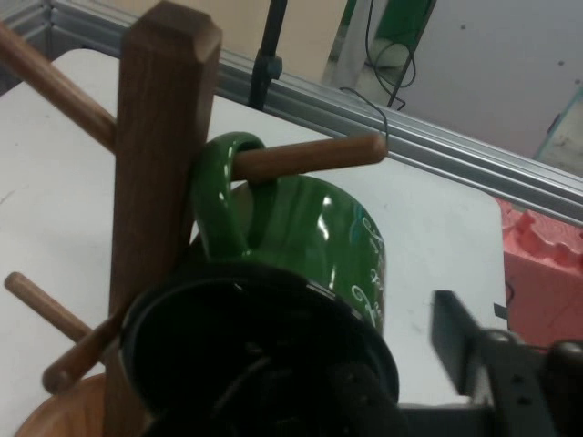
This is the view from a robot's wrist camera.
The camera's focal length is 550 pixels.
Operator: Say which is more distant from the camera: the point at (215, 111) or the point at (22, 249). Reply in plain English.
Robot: Looks like the point at (215, 111).
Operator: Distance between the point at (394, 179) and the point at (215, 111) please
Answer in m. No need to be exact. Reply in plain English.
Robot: Approximately 0.25 meters.
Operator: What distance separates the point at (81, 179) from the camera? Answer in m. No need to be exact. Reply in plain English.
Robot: Depth: 0.57 meters.
